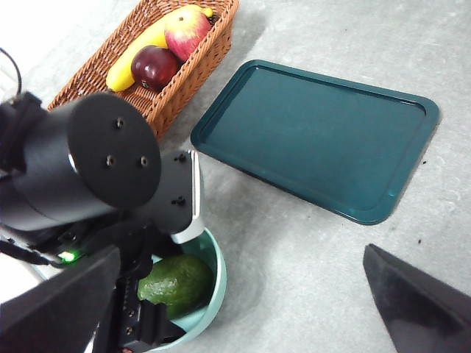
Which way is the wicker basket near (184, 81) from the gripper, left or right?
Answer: Left.
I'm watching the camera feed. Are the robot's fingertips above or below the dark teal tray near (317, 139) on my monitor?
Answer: Below.
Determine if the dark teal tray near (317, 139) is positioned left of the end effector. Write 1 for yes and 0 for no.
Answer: 0
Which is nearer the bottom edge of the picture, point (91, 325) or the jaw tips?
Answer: Point (91, 325).
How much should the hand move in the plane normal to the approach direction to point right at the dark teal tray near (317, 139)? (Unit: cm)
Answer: 9 cm to the right and 3 cm down.
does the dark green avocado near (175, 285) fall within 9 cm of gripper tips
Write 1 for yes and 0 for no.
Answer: 0
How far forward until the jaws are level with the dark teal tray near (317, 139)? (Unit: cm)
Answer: About 27 cm.
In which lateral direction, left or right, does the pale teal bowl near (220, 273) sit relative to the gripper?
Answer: Left.
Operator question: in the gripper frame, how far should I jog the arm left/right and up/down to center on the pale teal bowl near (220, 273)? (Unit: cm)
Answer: 2 cm to the left and 11 cm down.
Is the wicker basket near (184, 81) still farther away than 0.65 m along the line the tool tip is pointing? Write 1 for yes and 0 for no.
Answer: 0
